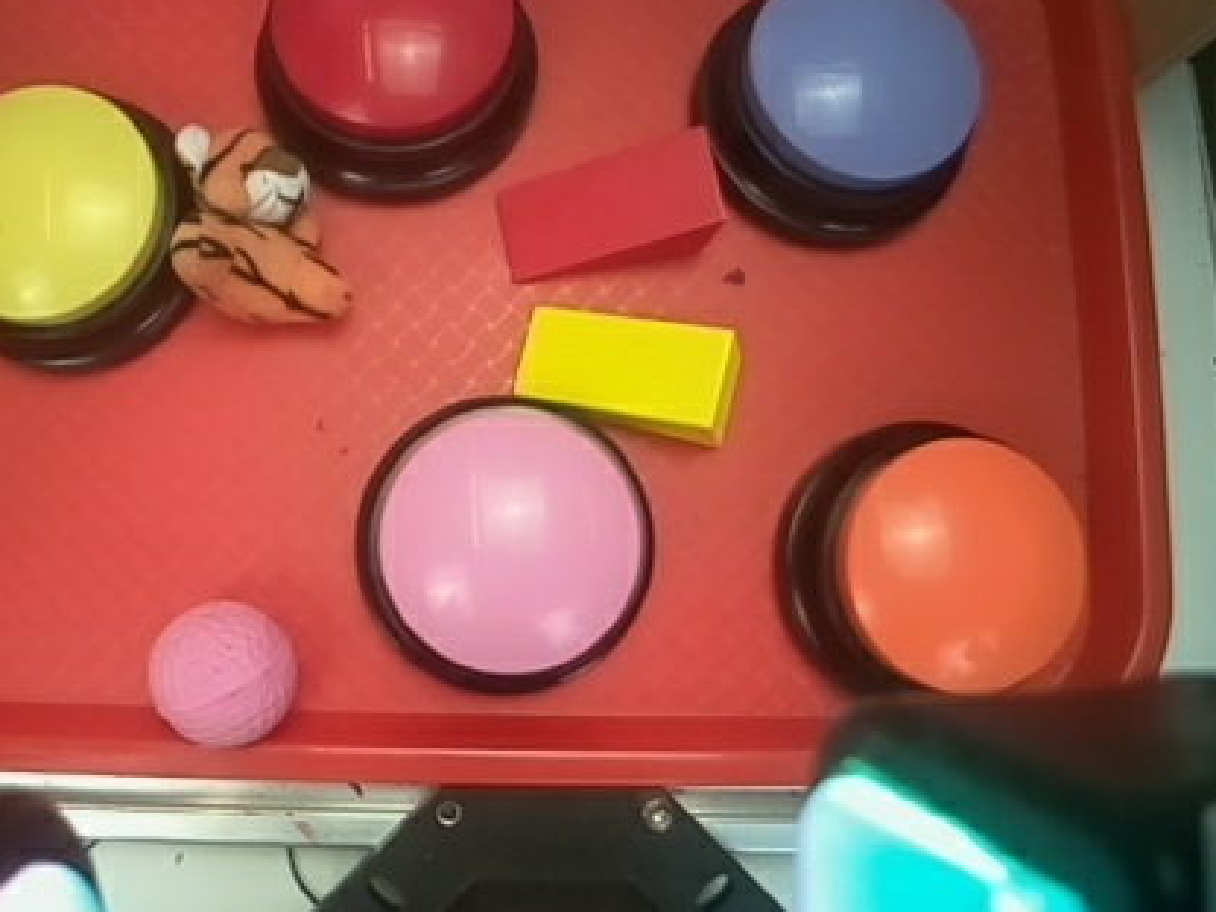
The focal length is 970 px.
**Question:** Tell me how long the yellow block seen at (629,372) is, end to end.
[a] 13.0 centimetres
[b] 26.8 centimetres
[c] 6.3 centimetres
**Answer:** c

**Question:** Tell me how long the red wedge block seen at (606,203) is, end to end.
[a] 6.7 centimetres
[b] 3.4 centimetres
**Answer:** a

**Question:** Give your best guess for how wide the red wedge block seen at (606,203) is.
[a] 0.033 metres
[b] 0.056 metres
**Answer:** a

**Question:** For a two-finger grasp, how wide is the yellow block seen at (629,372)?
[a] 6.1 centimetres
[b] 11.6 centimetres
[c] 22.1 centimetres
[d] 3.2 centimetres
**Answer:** d

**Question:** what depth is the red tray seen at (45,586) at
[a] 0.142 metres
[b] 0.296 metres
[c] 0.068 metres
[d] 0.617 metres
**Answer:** b

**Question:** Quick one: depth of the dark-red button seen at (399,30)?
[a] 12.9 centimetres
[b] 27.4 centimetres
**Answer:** b

